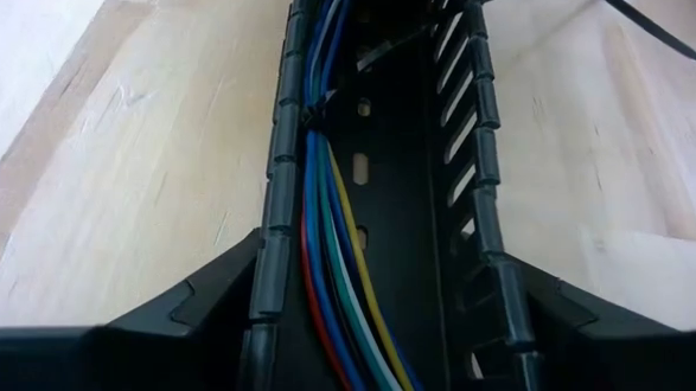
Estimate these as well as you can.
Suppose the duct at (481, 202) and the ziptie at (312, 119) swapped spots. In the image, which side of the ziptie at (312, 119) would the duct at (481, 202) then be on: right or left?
left

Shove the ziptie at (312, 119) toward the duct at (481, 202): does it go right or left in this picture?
right

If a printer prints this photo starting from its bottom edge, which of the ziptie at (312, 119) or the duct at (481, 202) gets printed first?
the duct

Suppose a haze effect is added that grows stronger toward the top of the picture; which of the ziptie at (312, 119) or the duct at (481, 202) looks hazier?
the ziptie

